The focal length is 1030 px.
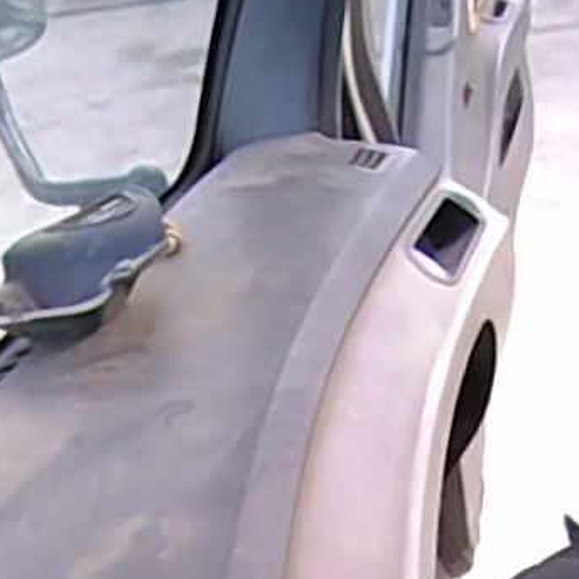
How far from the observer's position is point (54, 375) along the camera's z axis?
609mm

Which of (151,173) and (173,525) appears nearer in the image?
(173,525)

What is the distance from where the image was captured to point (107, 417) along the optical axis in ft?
1.811

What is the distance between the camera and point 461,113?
1613mm

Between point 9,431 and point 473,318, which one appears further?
point 473,318

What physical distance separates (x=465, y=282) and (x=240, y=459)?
331 mm

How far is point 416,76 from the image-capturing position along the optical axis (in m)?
1.528

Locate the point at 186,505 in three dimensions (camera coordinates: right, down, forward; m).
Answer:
(-0.049, 0.103, 0.485)

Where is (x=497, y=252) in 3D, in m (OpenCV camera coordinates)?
(0.168, -0.030, 0.850)

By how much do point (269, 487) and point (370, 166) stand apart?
423 millimetres

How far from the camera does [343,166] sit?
0.881 meters

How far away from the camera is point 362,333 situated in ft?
2.272

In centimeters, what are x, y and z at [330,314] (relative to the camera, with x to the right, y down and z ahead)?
(2.6, 1.7, 67.9)

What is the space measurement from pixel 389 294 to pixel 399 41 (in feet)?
2.604

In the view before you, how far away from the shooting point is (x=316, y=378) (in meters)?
0.610

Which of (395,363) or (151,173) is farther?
(151,173)

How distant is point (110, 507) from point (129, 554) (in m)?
0.037

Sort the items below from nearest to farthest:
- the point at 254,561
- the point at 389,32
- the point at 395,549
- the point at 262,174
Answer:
the point at 254,561 → the point at 395,549 → the point at 262,174 → the point at 389,32

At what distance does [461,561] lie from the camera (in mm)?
1316

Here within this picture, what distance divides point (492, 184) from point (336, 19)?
905 millimetres

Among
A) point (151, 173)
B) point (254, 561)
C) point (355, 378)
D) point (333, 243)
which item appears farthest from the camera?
point (151, 173)

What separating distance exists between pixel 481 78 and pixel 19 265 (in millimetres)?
1111

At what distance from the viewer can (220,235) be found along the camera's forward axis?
2.540 ft
